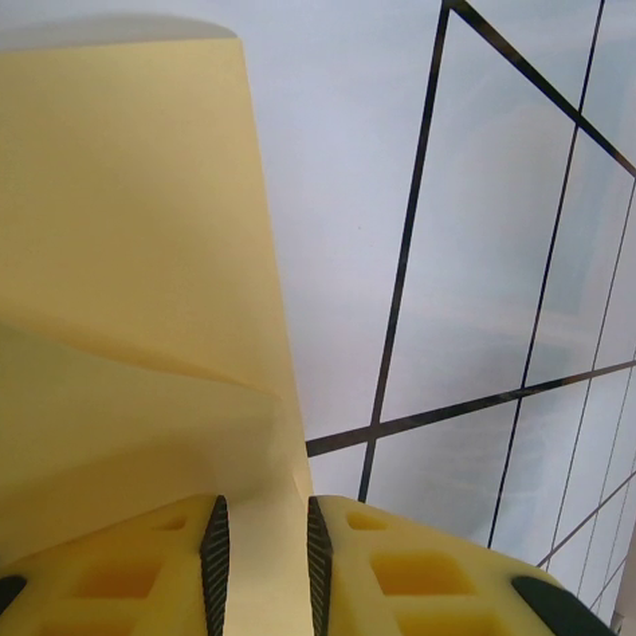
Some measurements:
Measured against the claw, the yellow paper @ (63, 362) lies left.
For pointing at the yellow paper, the required shift in the wrist image is up.
